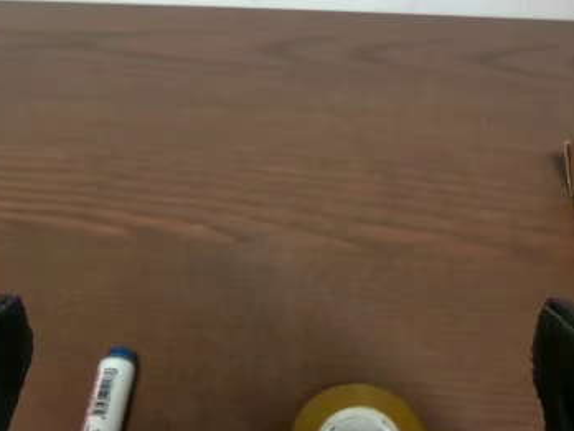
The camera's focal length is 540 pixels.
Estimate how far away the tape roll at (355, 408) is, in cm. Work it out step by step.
Real span: about 4.3 cm
Opposite edges: (302, 408), (409, 408)
Span in the image = 409 - 302 = 107 px
Depth = focal length * real span / span in the image = 540 * 4.3 / 107 = 21.7 cm
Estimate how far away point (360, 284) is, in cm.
28.8
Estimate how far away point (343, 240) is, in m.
0.314
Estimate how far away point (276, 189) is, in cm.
35.1
